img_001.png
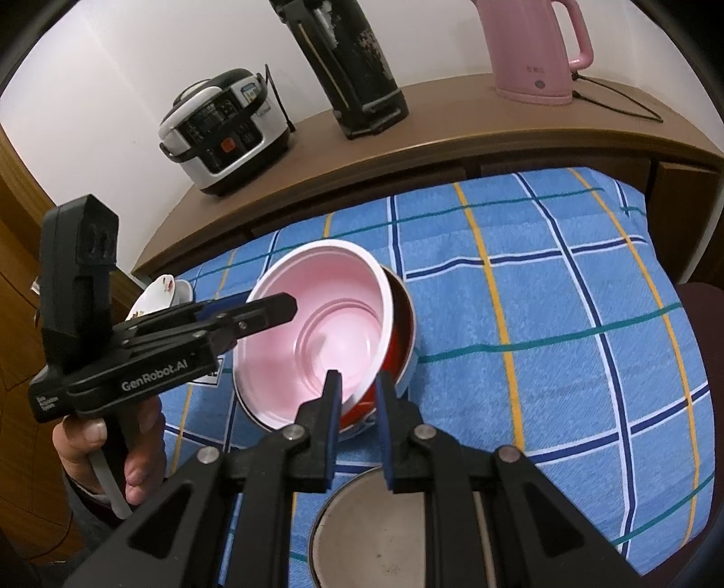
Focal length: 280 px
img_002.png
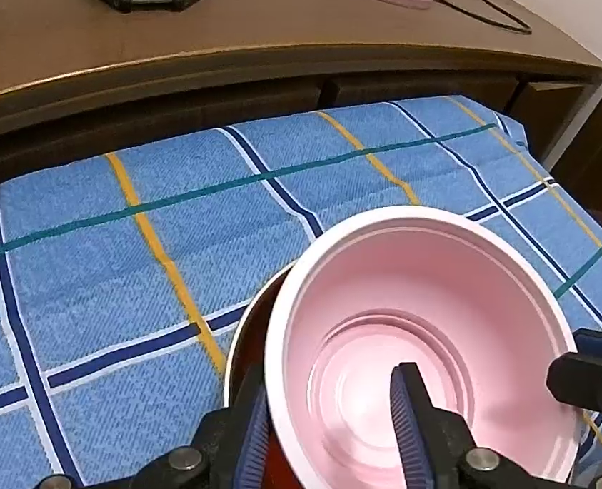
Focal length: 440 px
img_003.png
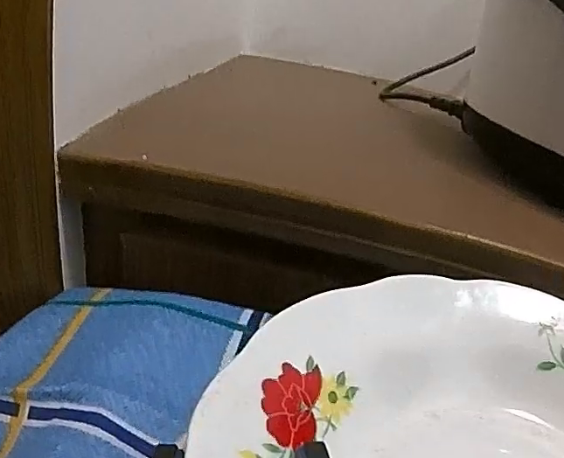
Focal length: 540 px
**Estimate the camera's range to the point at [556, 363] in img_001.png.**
5.9 in

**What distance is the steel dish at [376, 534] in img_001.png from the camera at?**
5.1 in

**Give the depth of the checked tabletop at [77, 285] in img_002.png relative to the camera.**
7.3 in

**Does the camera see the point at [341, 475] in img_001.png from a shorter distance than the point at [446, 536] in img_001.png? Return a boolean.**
false

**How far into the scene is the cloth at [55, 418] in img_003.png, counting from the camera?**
6.7 in

